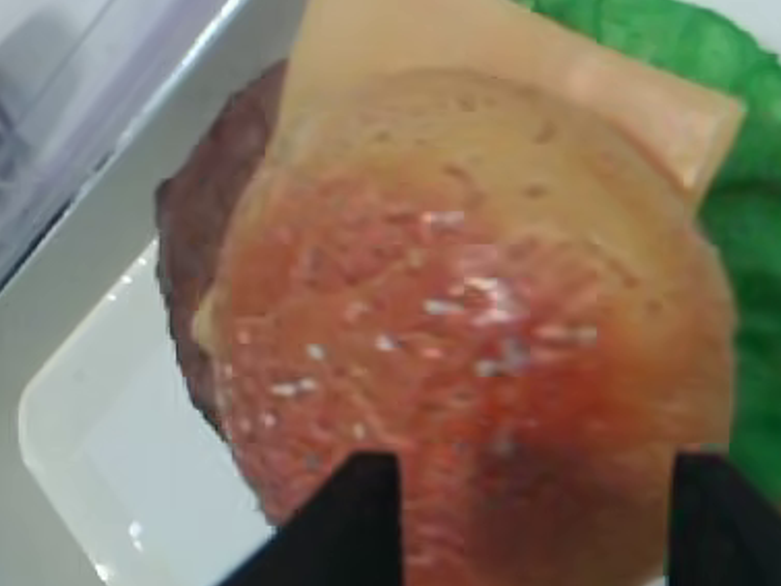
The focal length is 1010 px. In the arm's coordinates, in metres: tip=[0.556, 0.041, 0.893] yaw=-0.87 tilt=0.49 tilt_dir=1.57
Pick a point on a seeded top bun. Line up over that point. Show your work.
Seeded top bun: pixel (479, 417)
Spot straight below the gripper: (548, 508)
Error right in the image ≈ -0.008 m
Error up in the image ≈ 0.011 m
Image right, in the arm's axes = (cos(yaw), sin(yaw)) = (cos(-0.87), sin(-0.87)) = (0.645, -0.764)
Image up, in the arm's axes = (-sin(yaw), cos(yaw)) = (0.764, 0.645)
Move = error right × image right + error up × image up = -0.008 × (0.645, -0.764) + 0.011 × (0.764, 0.645) = (0.003, 0.013) m
New position = tip + move = (0.556, 0.041) + (0.003, 0.013) = (0.559, 0.054) m
Distance to move = √(0.003² + 0.013²) = 0.013 m
Lined up before the move (within 0.02 m)? 0.013 < 0.02, so yes
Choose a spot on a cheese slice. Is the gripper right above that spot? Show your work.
Cheese slice: pixel (417, 21)
Spot straight below the gripper: (548, 508)
Error right in the image ≈ -0.040 m
Error up in the image ≈ 0.070 m
Image right, in the arm's axes = (cos(yaw), sin(yaw)) = (cos(-0.87), sin(-0.87)) = (0.645, -0.764)
Image up, in the arm's axes = (-sin(yaw), cos(yaw)) = (0.764, 0.645)
Move = error right × image right + error up × image up = -0.040 × (0.645, -0.764) + 0.070 × (0.764, 0.645) = (0.028, 0.076) m
New position = tip + move = (0.556, 0.041) + (0.028, 0.076) = (0.584, 0.117) m
Distance to move = √(0.028² + 0.076²) = 0.081 m
Lined up (within 0.02 m)? 0.081 ≥ 0.02, so no
